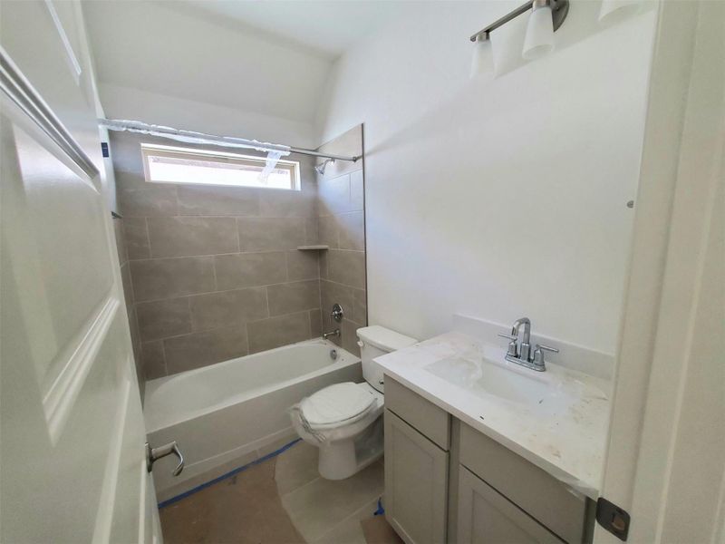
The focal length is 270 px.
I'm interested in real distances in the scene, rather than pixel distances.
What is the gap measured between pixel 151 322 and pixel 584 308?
2.54 meters

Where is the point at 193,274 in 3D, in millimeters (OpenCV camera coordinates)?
(-1286, 17, 2082)

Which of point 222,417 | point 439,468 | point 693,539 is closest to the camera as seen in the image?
point 693,539

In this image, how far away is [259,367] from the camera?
2363mm

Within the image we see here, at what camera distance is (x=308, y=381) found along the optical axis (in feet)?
6.53

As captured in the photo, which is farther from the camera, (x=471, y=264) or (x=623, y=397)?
(x=471, y=264)

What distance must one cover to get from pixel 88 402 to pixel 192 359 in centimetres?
217

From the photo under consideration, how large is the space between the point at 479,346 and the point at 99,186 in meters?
1.40

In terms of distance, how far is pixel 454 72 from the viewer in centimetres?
133

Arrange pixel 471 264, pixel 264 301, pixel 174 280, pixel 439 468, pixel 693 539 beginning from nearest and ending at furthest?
pixel 693 539, pixel 439 468, pixel 471 264, pixel 174 280, pixel 264 301

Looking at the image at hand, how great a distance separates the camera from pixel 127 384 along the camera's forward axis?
0.58 meters

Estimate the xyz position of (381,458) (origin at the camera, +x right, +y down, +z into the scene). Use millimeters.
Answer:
(126, 1204, 1770)

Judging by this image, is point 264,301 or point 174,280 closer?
point 174,280

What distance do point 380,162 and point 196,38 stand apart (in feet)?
4.48

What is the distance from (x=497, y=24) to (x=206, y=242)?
2.14 meters

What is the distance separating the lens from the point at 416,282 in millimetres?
1656

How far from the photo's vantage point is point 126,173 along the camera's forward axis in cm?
182

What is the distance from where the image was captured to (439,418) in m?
0.94

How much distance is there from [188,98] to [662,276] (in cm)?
258

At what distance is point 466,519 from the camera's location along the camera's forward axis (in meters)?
0.90

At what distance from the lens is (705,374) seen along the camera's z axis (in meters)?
0.31

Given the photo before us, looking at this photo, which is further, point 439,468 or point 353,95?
point 353,95

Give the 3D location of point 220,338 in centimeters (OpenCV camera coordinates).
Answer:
(-116, 54, 223)
